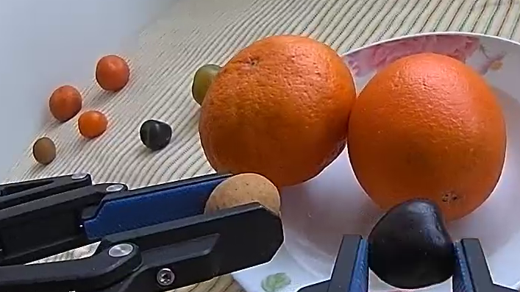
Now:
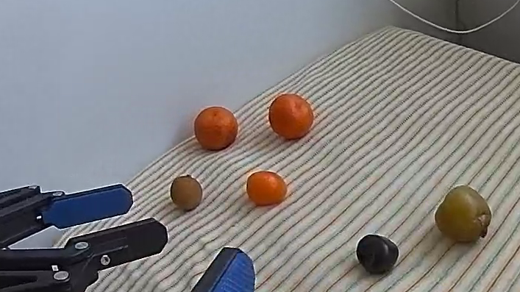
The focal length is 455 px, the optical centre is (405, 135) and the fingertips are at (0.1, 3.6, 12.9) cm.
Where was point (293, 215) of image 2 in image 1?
[110, 135]
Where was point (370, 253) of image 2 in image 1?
[146, 133]
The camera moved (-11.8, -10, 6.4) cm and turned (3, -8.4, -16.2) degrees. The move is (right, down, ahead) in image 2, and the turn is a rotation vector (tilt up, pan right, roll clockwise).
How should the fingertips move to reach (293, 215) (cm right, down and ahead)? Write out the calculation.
Same point in image 1: (110, 135)
Lens distortion: too large to triangulate
Depth ≈ 30.1 cm
Right of the camera ≈ -7.7 cm
Down from the camera ≈ 5.5 cm
From the fingertips = (right, down, depth) − fingertips = (-7.7, 5.5, 30.1) − (0.1, 3.6, 12.9) = (-7.8, 1.9, 17.2) cm
Between the fingers? no
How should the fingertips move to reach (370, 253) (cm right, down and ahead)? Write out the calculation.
Same point in image 1: (146, 133)
Lens distortion: too large to triangulate
Depth ≈ 25.4 cm
Right of the camera ≈ -2.0 cm
Down from the camera ≈ 6.8 cm
From the fingertips = (right, down, depth) − fingertips = (-2.0, 6.8, 25.4) − (0.1, 3.6, 12.9) = (-2.1, 3.2, 12.5) cm
Between the fingers? no
